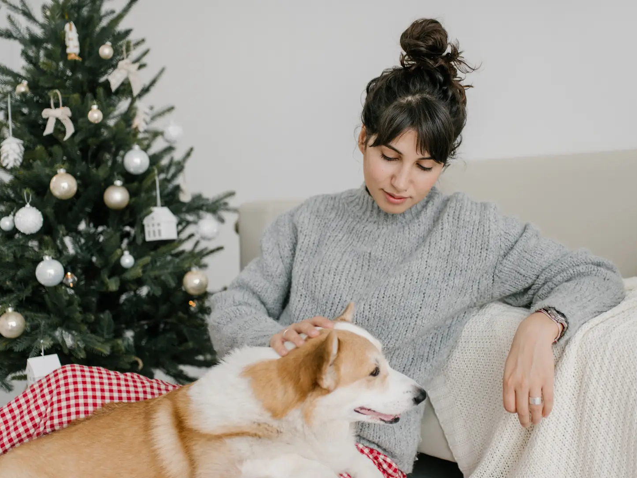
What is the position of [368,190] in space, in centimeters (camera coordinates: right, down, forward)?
(13, -13, 160)

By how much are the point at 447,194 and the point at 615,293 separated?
575 mm

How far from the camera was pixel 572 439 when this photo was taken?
3.96 ft

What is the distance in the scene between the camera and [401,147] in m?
1.37

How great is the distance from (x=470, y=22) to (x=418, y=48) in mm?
1557

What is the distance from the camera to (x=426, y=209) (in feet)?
5.12

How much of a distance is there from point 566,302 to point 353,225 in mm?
571

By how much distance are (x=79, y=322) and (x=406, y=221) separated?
114 centimetres

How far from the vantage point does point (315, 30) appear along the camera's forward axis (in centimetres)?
338

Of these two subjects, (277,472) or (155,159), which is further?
(155,159)

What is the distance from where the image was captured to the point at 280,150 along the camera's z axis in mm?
3667

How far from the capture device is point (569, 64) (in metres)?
2.55

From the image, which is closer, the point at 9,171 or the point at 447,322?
the point at 447,322

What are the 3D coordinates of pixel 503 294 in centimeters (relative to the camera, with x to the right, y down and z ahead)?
(45, 13, 148)

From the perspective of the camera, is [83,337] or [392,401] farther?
[83,337]

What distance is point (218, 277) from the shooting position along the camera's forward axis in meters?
4.03

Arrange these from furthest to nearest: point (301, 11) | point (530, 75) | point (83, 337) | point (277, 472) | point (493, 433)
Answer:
1. point (301, 11)
2. point (530, 75)
3. point (83, 337)
4. point (493, 433)
5. point (277, 472)

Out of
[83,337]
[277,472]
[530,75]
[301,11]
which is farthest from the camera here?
[301,11]

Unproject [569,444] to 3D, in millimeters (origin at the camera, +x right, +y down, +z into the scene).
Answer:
(494, 405, 1209)

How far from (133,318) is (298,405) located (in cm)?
126

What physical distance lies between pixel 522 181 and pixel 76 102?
153 cm

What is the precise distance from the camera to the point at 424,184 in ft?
4.68

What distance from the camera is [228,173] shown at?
388 centimetres
